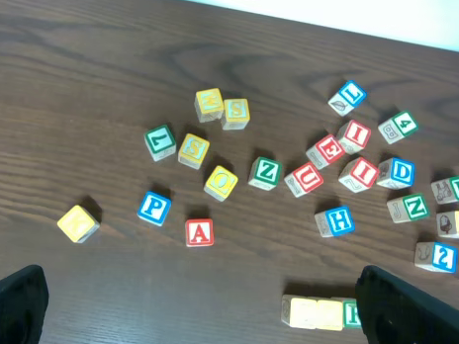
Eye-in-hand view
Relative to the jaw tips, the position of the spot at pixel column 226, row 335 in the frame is lower.
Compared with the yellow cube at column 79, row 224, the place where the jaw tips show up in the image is lower.
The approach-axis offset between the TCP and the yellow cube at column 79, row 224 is 0.218 metres.
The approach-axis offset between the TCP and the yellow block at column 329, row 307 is 0.180 metres.
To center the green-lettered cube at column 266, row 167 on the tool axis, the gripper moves 0.081 metres to the right and 0.094 metres down.
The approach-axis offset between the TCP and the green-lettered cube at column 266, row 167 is 0.279 metres.
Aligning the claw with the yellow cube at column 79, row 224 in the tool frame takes 0.130 metres to the left and 0.135 metres down.
